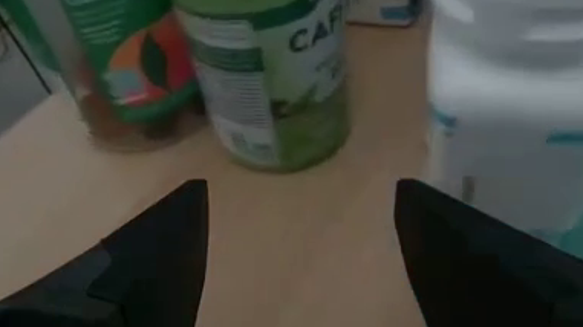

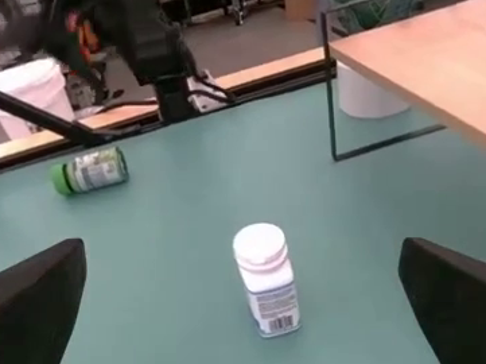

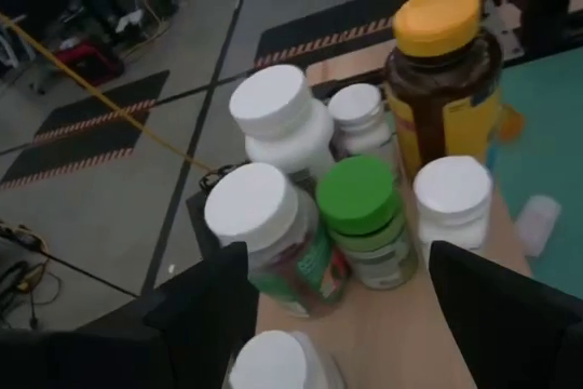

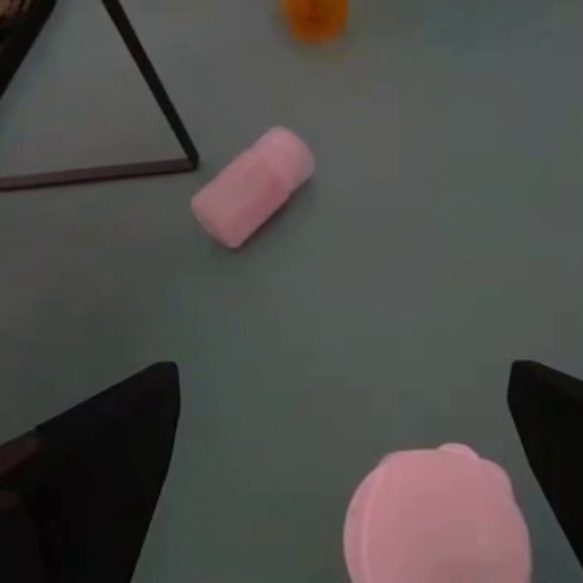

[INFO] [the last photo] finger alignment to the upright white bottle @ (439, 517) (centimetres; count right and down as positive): [2, 3]
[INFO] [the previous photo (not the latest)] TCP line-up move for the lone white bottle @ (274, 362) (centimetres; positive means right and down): [-3, 8]
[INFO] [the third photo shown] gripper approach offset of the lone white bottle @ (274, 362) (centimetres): 3
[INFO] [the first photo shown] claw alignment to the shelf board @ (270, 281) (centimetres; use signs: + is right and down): [-1, 4]
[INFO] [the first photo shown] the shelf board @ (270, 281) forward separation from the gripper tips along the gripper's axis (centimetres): 2
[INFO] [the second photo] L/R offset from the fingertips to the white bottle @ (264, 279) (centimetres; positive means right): 4
